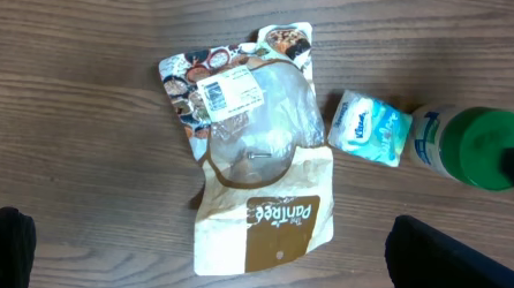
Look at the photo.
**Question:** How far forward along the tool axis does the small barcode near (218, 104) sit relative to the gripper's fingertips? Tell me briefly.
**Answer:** 21.0 cm in the pointing direction.

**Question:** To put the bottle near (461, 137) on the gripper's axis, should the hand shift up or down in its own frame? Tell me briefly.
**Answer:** Shift down.

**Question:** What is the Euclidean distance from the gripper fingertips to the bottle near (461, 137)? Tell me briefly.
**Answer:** Estimated at 28.3 cm.

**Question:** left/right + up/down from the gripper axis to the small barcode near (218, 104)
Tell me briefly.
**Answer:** Move 0.9 cm right and 7.1 cm down.

